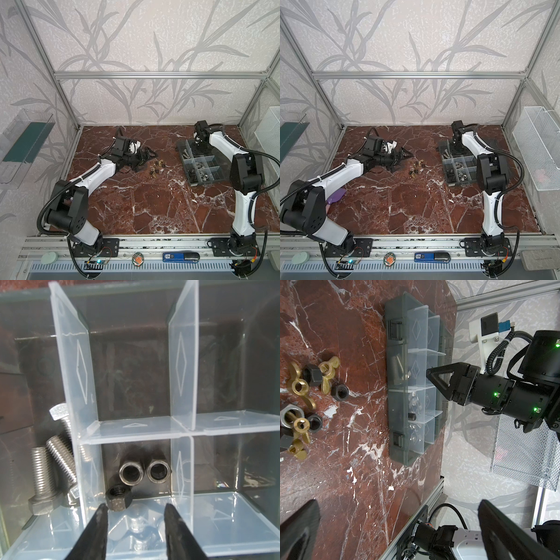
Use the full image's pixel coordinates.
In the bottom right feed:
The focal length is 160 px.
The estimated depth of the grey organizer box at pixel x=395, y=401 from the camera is 307 mm.
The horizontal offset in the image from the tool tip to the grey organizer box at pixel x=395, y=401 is 8 mm left.
